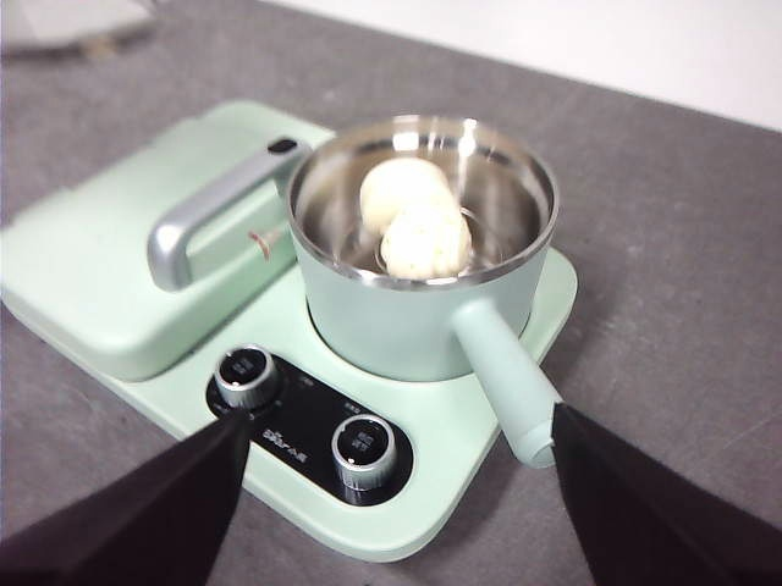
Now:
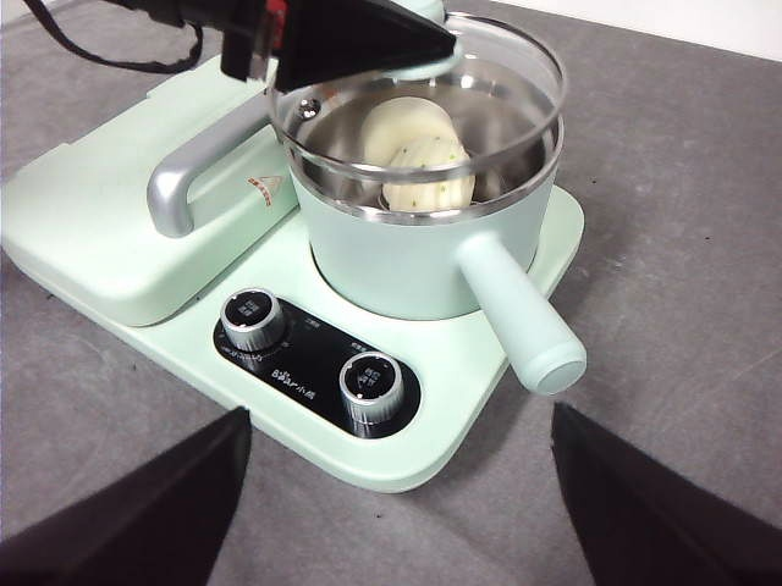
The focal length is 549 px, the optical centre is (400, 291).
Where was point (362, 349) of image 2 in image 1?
[355, 410]
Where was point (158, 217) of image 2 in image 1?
[156, 271]
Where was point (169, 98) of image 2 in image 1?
[173, 145]
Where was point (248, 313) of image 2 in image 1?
[242, 370]
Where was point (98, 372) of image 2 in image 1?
[87, 424]
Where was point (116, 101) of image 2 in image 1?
[119, 144]
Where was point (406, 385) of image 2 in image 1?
[399, 450]
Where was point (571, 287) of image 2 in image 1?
[564, 348]
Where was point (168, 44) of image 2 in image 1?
[174, 88]
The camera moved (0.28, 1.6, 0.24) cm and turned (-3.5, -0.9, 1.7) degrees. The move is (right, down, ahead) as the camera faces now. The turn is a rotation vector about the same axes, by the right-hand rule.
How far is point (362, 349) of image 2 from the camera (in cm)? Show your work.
Same point in image 1: (355, 410)
Lens distortion: small
With the camera's turn undone = (355, 410) rotated by (3.5, 0.9, -1.7) degrees = (367, 376)
Disparity in y = 376 − 349 = 27 px
Pixels from centre = 376 − 291 = 85 px
Depth = (focal length × move down − pixels from centre × move ahead) / disparity = (549 × 1.6 − 85 × 0.24) / 27 = (878.4 − 20.4) / 27 = 858 / 27 = 31.8 cm
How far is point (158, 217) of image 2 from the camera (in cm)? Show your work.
Same point in image 1: (156, 271)
Lens distortion: small
With the camera's turn undone = (156, 271) rotated by (3.5, 0.9, -1.7) degrees = (164, 245)
Disparity in y = 245 − 217 = 28 px
Pixels from centre = 245 − 291 = -46 px
Depth = (focal length × move down − pixels from centre × move ahead) / disparity = (549 × 1.6 − (-46) × 0.24) / 28 = (878.4 − (-11.04)) / 28 = 889.44 / 28 = 31.8 cm
